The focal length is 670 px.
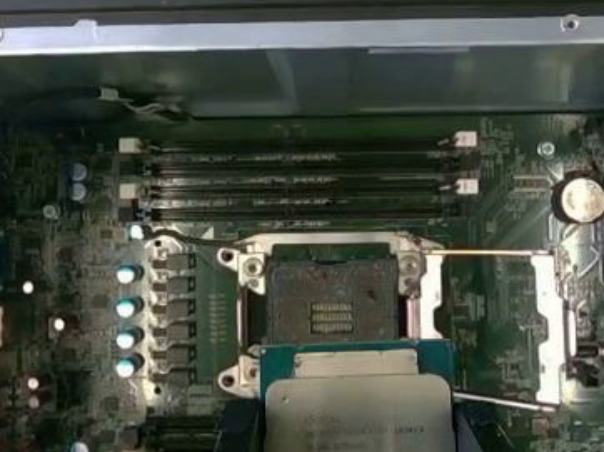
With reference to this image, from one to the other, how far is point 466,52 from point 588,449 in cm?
19.7

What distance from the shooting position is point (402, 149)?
299mm

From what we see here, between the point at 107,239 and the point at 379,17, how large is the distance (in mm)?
195

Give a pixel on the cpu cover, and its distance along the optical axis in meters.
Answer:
(551,322), 0.289 meters

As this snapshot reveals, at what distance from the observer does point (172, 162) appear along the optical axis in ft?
0.99

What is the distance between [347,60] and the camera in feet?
0.68

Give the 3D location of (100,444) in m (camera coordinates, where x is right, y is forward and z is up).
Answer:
(-0.090, 0.306, -0.097)

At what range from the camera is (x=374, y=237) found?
30.0 cm

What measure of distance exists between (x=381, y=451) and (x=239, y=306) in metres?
0.15

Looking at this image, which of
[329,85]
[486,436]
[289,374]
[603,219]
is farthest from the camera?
[603,219]

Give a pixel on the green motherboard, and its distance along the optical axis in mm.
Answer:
(55, 266), 308 mm

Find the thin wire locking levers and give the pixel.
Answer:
(486,254)

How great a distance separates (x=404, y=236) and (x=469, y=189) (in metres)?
0.04

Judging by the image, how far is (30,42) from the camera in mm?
157

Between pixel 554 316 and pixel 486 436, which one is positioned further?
pixel 554 316

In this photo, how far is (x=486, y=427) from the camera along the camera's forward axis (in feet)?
0.46

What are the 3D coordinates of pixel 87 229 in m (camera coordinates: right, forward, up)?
(-0.098, 0.307, -0.001)

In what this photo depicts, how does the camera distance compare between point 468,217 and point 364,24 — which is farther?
point 468,217

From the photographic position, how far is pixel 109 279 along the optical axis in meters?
0.31

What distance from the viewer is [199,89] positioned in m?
0.27
